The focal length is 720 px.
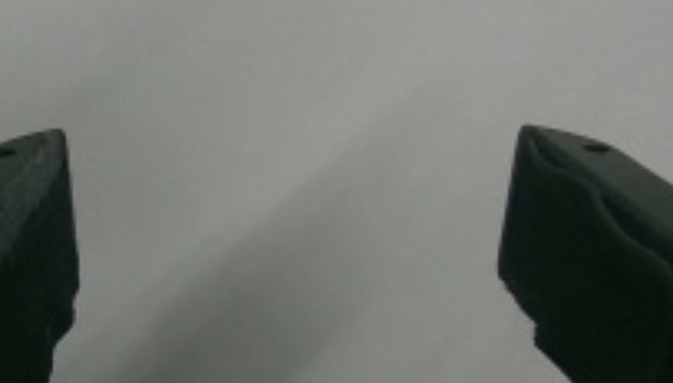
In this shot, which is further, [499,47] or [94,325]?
[499,47]

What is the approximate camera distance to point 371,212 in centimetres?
14.6

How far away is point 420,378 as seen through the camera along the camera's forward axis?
0.139 meters

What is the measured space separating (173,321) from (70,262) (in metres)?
0.036

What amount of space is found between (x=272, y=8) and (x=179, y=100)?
2.9cm

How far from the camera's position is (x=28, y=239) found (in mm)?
81

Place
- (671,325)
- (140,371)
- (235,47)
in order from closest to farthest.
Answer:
1. (671,325)
2. (140,371)
3. (235,47)

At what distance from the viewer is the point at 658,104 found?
0.552 feet

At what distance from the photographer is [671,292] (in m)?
0.078

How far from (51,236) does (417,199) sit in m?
0.079

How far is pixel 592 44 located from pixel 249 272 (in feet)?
0.305

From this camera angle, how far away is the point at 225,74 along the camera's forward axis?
0.478ft

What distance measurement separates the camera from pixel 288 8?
0.502 ft

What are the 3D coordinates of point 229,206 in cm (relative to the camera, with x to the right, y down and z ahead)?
(-2.1, 0.3, 13.9)

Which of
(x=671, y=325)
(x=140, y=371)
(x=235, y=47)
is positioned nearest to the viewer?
(x=671, y=325)

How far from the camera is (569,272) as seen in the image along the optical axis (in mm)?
95

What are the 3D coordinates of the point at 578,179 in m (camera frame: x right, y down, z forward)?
(0.029, -0.001, 0.093)

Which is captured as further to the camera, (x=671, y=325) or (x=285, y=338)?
(x=285, y=338)

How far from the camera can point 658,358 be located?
0.263 ft

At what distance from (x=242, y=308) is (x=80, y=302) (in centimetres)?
3.0

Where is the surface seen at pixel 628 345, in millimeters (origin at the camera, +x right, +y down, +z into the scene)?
(32, 17, 85)

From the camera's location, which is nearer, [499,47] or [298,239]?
[298,239]
